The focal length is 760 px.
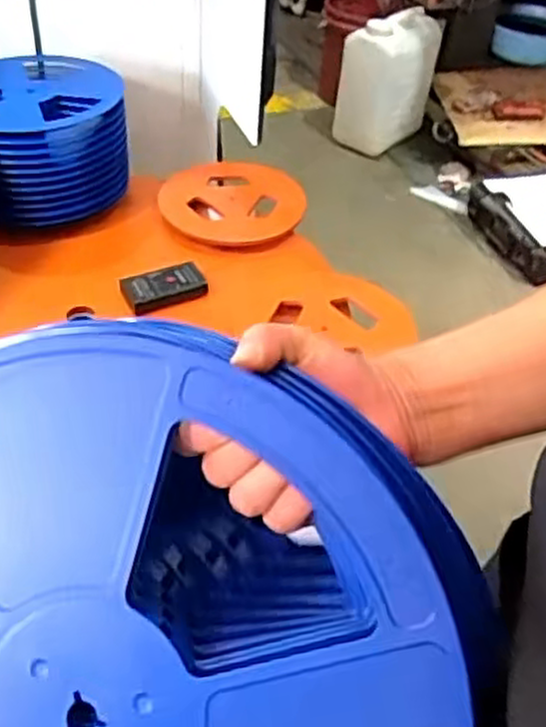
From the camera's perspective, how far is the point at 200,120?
1.731m

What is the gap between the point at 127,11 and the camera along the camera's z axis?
1.489m

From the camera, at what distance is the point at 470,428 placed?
405mm

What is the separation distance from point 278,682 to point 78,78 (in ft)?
4.023

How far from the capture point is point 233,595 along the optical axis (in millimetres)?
419

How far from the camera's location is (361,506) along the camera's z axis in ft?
1.129

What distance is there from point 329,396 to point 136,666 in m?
0.148

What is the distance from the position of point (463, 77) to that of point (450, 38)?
0.483 feet

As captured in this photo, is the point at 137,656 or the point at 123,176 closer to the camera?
the point at 137,656

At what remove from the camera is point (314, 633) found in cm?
36.3

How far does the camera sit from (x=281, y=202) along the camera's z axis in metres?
1.391

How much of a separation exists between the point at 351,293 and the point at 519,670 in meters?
0.942

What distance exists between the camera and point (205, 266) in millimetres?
1283

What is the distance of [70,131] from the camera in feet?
4.017

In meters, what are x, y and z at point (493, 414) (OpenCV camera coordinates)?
(0.113, 0.024, 0.403)

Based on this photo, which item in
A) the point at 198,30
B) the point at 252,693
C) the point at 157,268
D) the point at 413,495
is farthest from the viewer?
the point at 198,30

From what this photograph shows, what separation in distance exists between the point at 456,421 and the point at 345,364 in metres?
0.066

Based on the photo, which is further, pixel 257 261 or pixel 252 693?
pixel 257 261

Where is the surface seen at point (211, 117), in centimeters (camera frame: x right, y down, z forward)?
(-14.7, -58.8, 173.9)

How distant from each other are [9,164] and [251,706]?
1.084 meters

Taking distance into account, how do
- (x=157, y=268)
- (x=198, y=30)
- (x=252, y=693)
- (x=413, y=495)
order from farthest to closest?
1. (x=198, y=30)
2. (x=157, y=268)
3. (x=413, y=495)
4. (x=252, y=693)

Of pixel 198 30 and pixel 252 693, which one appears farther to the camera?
pixel 198 30

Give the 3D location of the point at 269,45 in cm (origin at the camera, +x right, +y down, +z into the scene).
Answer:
(-0.7, -58.3, 132.7)
